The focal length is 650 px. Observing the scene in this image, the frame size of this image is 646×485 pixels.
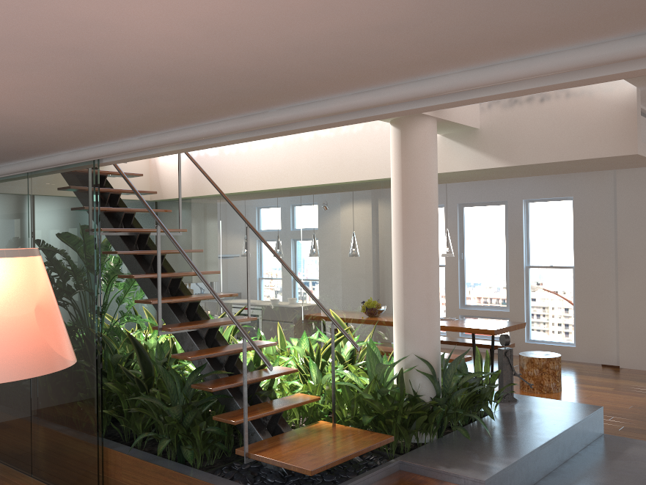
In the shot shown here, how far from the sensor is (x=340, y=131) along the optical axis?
5886 mm

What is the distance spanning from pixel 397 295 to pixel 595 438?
2.05 metres

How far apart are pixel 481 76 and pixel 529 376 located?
18.8 ft

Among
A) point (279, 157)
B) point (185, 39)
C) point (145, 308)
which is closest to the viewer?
point (185, 39)

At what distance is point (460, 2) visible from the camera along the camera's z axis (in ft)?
5.74

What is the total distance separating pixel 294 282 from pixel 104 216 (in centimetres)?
208

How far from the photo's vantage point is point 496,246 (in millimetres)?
10078

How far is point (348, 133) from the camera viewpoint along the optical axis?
5829mm

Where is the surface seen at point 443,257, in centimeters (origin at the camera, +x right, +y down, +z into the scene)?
(198, 25, 1072)

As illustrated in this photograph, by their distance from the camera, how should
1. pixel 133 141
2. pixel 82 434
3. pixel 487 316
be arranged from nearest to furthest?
pixel 133 141 → pixel 82 434 → pixel 487 316

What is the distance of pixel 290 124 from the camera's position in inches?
126

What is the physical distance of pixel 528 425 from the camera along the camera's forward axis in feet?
15.5

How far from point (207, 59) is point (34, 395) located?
3577 millimetres

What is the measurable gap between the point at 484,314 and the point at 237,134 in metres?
7.50

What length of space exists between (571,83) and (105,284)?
4665 millimetres

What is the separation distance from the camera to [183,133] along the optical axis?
3.48m

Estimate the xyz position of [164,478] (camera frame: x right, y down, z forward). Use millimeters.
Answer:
(-951, 1413, 3894)

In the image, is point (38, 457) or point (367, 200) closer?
point (38, 457)

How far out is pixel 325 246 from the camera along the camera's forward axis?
244 inches

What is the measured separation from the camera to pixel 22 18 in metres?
1.81

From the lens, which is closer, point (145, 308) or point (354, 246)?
point (354, 246)

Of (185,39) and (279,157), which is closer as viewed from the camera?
(185,39)

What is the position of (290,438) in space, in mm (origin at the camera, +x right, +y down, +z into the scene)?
(-201, 1189, 3949)
